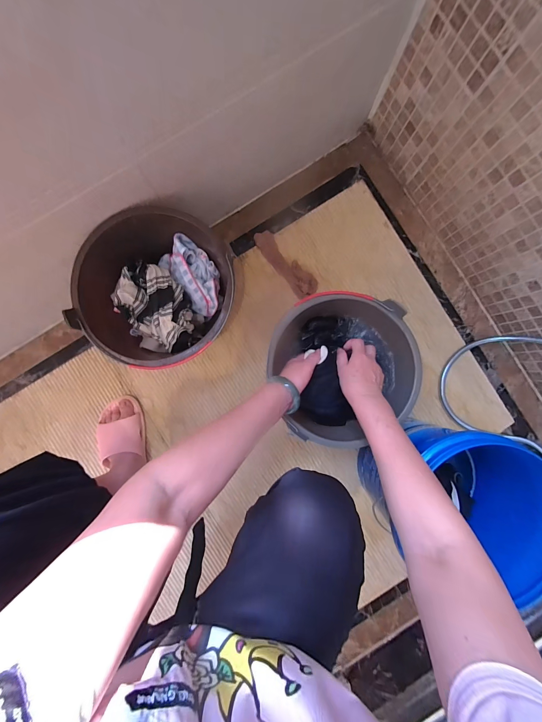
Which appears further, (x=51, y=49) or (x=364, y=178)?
(x=364, y=178)

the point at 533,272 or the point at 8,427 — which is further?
the point at 8,427

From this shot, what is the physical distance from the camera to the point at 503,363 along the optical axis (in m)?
0.645

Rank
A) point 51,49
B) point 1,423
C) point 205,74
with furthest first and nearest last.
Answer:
1. point 1,423
2. point 205,74
3. point 51,49

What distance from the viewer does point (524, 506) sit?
0.440m

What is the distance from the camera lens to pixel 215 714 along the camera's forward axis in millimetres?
188

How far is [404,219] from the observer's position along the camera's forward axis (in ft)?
2.097

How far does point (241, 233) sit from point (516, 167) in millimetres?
499

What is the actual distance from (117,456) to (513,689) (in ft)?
1.976

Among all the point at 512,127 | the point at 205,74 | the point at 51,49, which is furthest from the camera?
the point at 512,127

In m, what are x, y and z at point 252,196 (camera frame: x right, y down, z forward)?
(-0.042, -0.371, 0.615)

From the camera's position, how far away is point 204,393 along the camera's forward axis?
62.1cm

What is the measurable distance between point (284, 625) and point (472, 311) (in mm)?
711

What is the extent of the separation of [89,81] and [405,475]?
55.7 cm

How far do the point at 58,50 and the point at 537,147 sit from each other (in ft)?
1.957

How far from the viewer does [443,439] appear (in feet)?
1.430

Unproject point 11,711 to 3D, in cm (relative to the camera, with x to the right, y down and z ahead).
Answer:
(-10.9, 14.8, 11.5)

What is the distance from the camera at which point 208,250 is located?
1.719ft

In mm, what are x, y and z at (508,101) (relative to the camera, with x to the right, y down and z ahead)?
(341, -373, 391)

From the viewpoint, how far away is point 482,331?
648 millimetres

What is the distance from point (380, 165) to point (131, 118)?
21.23 inches

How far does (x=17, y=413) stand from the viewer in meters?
0.600

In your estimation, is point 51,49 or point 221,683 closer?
point 221,683
